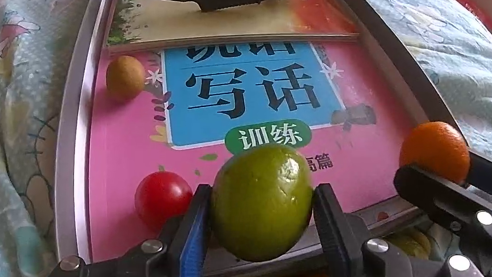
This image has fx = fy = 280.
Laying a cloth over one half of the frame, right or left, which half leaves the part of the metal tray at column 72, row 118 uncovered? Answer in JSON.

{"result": "right"}

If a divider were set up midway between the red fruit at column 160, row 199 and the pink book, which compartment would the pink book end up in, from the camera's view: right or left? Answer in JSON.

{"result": "right"}

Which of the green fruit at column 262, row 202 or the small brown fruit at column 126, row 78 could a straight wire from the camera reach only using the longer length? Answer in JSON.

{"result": "the small brown fruit"}

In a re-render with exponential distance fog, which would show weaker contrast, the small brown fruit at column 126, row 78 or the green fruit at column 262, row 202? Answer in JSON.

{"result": "the small brown fruit"}

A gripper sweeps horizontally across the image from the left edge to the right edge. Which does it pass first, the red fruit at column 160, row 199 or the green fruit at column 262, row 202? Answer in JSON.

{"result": "the red fruit"}

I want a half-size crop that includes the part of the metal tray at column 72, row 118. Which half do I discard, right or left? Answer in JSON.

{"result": "right"}

